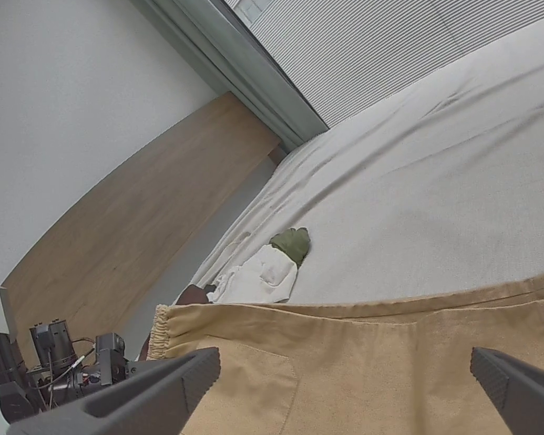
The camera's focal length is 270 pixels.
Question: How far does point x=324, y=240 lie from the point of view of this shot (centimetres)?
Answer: Around 47.3 centimetres.

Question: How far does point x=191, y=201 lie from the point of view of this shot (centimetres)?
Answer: Around 112.2 centimetres.

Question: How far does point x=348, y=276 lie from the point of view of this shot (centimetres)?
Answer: Around 35.3 centimetres.

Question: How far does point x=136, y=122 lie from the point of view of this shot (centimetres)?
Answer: Around 115.1 centimetres.

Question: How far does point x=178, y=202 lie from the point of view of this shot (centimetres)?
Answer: Around 109.7 centimetres.

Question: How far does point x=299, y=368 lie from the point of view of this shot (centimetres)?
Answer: Around 26.5 centimetres.

